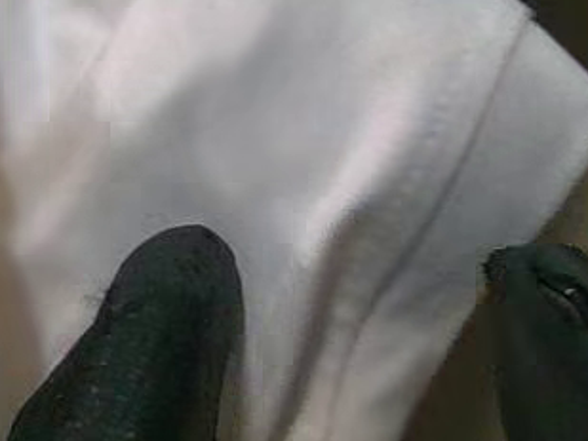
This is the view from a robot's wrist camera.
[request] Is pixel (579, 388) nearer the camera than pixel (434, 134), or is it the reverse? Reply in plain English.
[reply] Pixel (579, 388) is closer.
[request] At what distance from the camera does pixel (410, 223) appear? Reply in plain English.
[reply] Roughly 10.2 centimetres from the viewpoint.
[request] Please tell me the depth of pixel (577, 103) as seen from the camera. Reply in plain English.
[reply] I'd say 9.6 centimetres.
